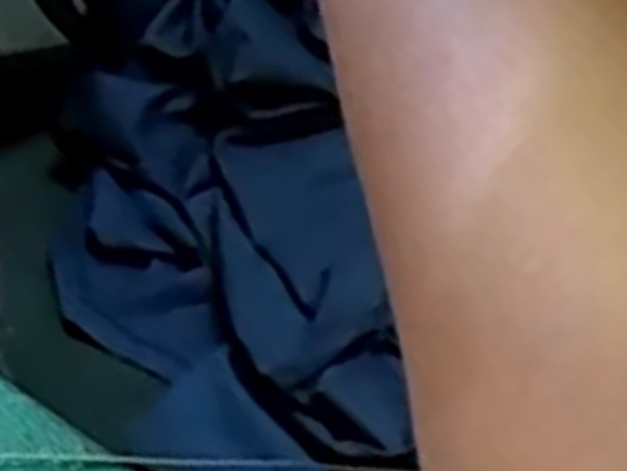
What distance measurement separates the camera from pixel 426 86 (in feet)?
0.568

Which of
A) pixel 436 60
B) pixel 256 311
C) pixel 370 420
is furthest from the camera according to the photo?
pixel 256 311

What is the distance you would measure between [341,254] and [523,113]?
589 mm

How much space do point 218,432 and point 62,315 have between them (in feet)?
0.474

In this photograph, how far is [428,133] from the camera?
167mm

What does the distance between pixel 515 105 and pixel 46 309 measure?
0.661 m

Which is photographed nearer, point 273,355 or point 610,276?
point 610,276

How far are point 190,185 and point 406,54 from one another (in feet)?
2.185

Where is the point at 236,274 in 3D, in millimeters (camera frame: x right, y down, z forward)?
(-41, 20, 770)

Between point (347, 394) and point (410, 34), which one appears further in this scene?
point (347, 394)

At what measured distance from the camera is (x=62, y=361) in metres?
0.754

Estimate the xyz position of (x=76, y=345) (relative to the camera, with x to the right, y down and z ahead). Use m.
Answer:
(-0.125, 0.058, 0.766)

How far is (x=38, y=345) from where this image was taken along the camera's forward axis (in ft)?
2.509

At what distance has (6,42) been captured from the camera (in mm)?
1029

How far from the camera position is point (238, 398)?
710mm

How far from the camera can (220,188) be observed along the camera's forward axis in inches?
32.99

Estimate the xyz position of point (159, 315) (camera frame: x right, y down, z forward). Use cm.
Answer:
(-8.2, 4.3, 77.9)

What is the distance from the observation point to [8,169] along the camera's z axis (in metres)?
0.919

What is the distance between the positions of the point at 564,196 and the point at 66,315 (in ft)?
2.192

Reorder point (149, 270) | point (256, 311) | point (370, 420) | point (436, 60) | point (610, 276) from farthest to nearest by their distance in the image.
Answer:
1. point (149, 270)
2. point (256, 311)
3. point (370, 420)
4. point (436, 60)
5. point (610, 276)

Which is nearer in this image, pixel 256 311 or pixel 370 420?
pixel 370 420

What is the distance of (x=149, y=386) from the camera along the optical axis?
72.8 cm

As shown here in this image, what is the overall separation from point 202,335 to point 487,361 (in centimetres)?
62.0
